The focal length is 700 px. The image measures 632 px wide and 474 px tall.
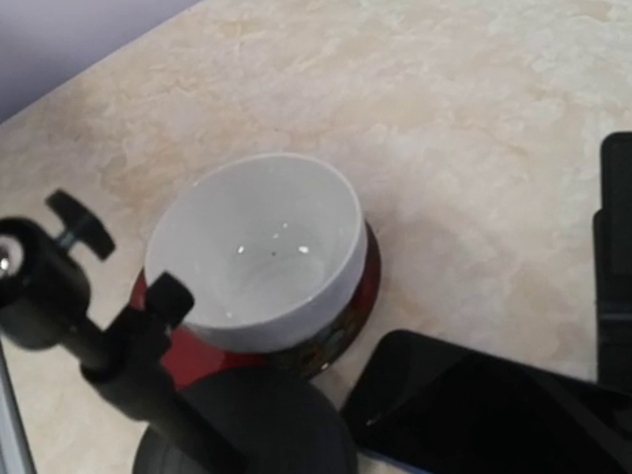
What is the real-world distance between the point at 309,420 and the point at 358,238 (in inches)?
3.53

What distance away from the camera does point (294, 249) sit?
404 millimetres

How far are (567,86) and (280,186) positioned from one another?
222mm

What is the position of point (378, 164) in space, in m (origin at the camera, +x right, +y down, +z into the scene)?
(0.042, -0.049, 0.468)

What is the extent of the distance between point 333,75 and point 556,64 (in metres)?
0.17

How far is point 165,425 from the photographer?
241 mm

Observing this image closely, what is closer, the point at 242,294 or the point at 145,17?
the point at 242,294

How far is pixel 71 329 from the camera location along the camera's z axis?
16.4 centimetres

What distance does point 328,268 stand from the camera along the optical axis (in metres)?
0.39

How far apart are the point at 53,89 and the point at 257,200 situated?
385 mm

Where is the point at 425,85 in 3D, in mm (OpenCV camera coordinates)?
(81, -112, 509)

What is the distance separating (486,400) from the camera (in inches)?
13.00

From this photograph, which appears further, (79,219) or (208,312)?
(208,312)

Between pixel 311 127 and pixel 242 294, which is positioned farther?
pixel 311 127

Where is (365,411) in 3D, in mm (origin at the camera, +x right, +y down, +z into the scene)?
(25, 88, 345)

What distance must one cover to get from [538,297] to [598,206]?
73 mm

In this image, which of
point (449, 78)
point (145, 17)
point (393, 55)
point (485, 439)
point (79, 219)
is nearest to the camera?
point (79, 219)

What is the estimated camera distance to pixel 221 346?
13.25 inches

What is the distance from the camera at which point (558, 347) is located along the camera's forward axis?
0.34 m

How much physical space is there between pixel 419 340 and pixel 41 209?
1.126 feet

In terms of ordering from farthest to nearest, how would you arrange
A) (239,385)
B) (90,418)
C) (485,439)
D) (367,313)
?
1. (90,418)
2. (367,313)
3. (239,385)
4. (485,439)

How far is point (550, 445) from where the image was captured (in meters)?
0.30

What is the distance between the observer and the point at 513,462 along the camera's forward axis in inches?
12.03
